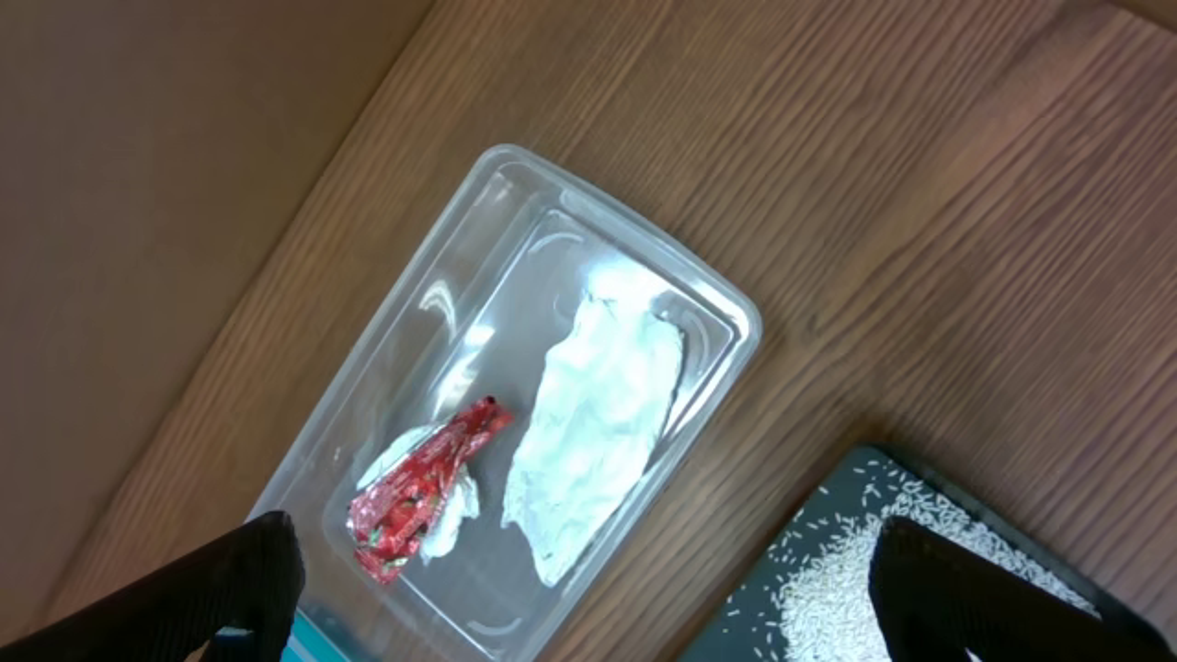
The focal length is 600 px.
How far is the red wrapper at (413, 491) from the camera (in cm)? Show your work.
True size: about 13.7 cm
Edge pixels: (357, 560), (490, 397)
Apparent size = sqrt((490 - 357)^2 + (560 - 397)^2) = 210 px
Depth = focal length * true size / apparent size = 600 * 13.7 / 210 = 39.1 cm
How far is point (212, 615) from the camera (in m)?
0.073
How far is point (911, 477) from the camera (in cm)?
36.0
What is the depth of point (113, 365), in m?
0.447
